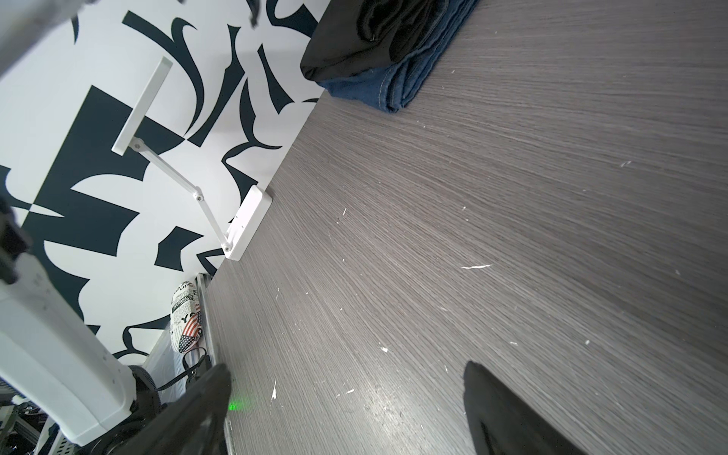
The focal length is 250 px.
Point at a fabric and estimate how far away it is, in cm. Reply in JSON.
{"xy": [185, 321], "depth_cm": 51.3}
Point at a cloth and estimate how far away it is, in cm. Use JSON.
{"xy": [385, 87], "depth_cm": 33.7}
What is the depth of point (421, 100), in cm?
34.1
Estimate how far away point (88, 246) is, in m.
0.487
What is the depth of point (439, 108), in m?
0.317
